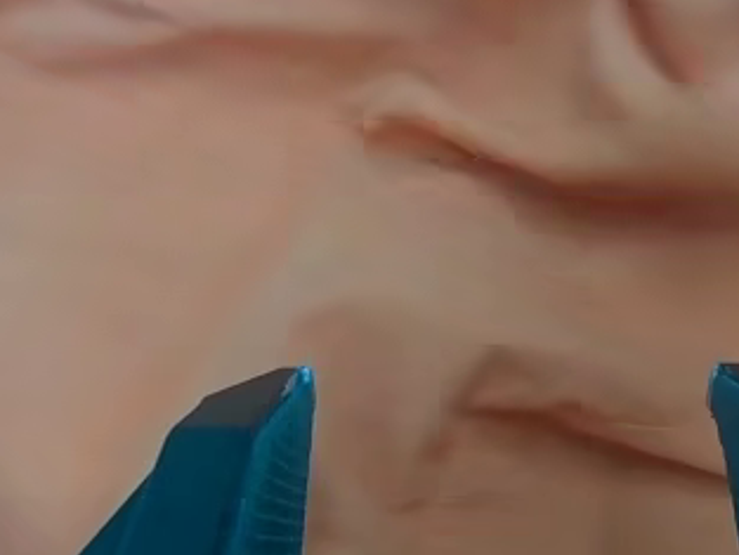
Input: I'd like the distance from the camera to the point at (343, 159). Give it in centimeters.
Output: Approx. 19.6 centimeters
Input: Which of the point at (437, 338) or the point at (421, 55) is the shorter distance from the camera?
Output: The point at (437, 338)
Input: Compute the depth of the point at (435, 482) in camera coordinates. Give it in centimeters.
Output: Approx. 13.4 centimeters
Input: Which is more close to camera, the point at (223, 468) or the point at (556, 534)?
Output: The point at (223, 468)
